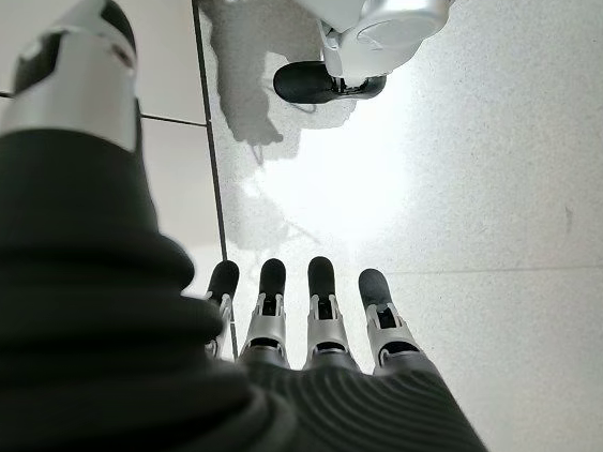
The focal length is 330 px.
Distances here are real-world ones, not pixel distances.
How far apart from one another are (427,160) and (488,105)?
0.409 ft

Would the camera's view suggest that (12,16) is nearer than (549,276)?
Yes

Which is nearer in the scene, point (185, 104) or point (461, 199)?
point (185, 104)

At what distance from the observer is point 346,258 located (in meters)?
0.62

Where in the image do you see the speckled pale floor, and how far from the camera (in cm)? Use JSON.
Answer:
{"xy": [522, 180], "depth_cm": 59.0}

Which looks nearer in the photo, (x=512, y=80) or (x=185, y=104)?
(x=185, y=104)

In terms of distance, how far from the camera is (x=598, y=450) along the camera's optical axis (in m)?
0.70

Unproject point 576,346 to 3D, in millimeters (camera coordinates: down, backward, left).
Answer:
(211, -656, -486)

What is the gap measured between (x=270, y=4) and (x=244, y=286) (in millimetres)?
492

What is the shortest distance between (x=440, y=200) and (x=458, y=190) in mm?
34

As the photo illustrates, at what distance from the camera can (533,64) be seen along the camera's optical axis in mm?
551

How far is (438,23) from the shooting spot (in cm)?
26.6

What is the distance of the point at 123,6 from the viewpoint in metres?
0.31

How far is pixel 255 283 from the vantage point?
638 mm

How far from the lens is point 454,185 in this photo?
1.944ft

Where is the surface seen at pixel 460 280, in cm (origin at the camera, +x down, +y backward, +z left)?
(9.4, -62.9, -27.9)

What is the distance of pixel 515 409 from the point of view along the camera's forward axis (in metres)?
0.68

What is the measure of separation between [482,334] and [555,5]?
551 millimetres
